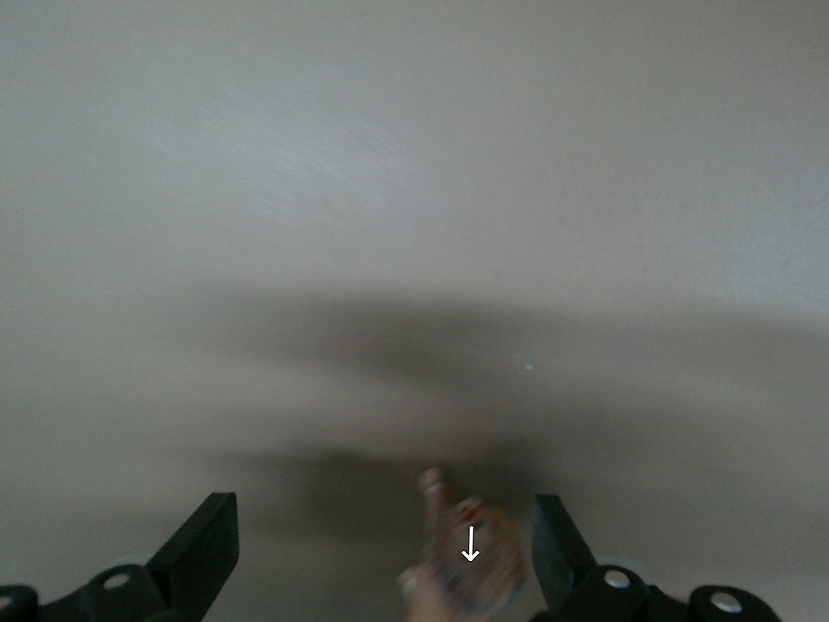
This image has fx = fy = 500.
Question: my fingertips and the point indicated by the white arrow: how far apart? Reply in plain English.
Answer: The fingertips are 4.1cm from the point indicated by the white arrow.

